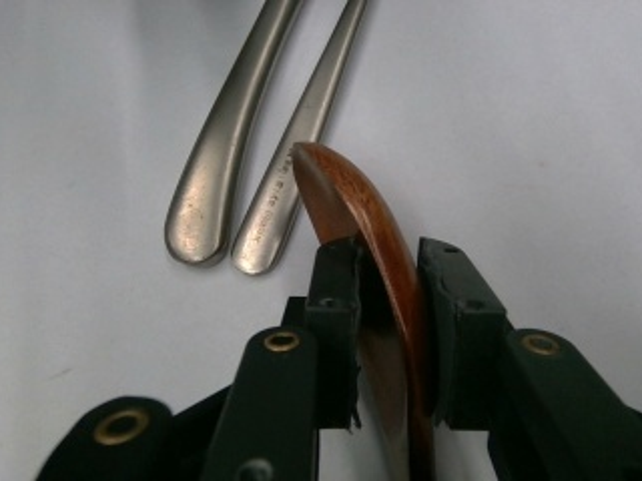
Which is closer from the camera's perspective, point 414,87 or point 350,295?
point 350,295

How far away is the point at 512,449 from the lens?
61 mm

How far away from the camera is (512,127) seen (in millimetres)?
127

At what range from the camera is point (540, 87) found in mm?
130

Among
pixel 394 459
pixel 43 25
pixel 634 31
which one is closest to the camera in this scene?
pixel 394 459

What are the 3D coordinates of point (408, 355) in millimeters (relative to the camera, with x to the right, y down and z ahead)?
(14, 19, 71)

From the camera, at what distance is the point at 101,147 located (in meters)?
0.139

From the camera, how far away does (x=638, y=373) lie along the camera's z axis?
99 millimetres

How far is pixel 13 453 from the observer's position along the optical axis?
110 mm

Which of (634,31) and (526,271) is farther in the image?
(634,31)

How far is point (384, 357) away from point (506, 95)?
9.5 cm

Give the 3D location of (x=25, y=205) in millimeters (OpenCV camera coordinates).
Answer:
(-89, -11, 135)

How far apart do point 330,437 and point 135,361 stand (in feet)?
0.181

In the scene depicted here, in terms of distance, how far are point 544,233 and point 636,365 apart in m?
0.038

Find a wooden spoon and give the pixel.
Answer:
(374, 249)

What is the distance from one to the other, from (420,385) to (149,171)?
10.3 centimetres

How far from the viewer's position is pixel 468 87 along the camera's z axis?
0.437ft

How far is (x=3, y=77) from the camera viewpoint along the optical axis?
6.07 inches
